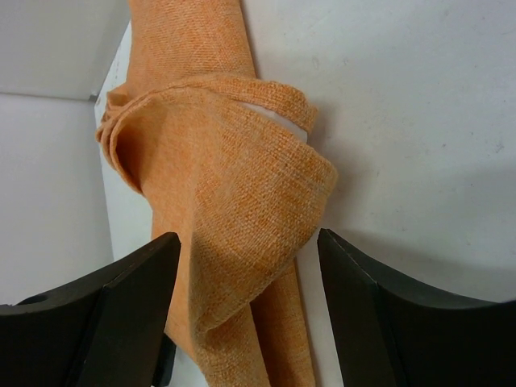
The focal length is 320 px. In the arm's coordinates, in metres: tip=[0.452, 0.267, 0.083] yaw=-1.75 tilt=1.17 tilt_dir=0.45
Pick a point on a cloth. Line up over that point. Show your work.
Cloth: at (228, 181)
Where the gripper would land: (248, 237)
Gap right in the image ≈ -0.006 m
Gap up in the image ≈ 0.026 m
Image right, in the arm's axes = (cos(yaw), sin(yaw)) = (cos(-1.75), sin(-1.75)) = (-0.178, -0.984)
Image up, in the arm's axes = (-sin(yaw), cos(yaw)) = (0.984, -0.178)
Move = gap right × image right + gap up × image up = -0.006 × (-0.178, -0.984) + 0.026 × (0.984, -0.178) = (0.027, 0.001) m
New position = tip + move = (0.452, 0.267) + (0.027, 0.001) = (0.479, 0.268) m
Length of the move = √(0.027² + 0.001²) = 0.027 m
Lined up to begin with (within 0.02 m)? 0.027 ≥ 0.02, so no
